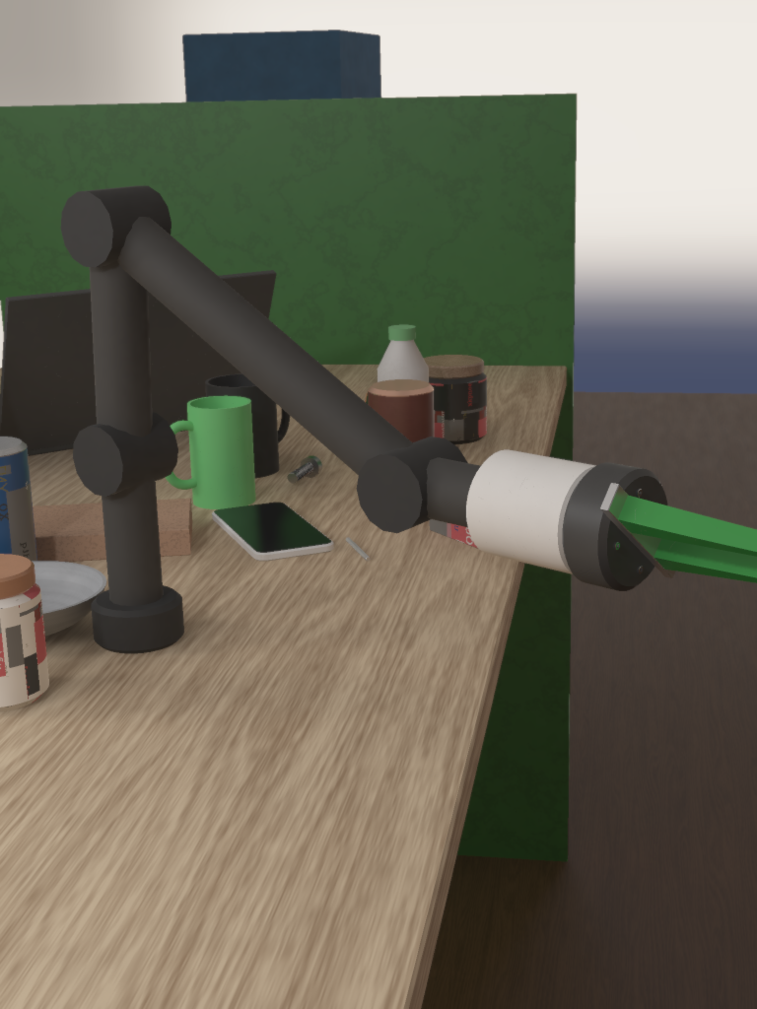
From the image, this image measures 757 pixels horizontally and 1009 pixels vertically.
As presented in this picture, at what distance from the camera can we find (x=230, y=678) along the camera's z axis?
1.088 meters

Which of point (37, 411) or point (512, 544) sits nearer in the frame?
point (512, 544)

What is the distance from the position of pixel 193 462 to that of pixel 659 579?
95.55 inches

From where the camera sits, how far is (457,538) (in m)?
1.391

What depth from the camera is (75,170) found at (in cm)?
224.6

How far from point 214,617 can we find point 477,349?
1095mm

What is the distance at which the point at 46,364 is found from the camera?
1.688m

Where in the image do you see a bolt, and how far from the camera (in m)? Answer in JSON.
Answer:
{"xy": [307, 469], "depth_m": 1.605}

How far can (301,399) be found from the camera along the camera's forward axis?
100.9cm

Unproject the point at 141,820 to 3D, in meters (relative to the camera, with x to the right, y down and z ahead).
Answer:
(-0.141, 0.187, 0.882)

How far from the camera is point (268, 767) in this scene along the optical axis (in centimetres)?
94.6

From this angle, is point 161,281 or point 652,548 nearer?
point 652,548

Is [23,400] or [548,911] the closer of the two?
[23,400]

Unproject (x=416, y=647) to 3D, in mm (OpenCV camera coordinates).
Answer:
(29, 110, 1136)

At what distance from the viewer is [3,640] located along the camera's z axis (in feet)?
3.350

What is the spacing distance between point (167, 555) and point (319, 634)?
0.836 feet

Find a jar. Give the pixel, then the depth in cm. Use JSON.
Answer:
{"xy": [458, 397], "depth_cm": 173.3}

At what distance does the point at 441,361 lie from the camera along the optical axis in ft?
5.777

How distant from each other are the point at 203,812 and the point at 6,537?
0.475 m
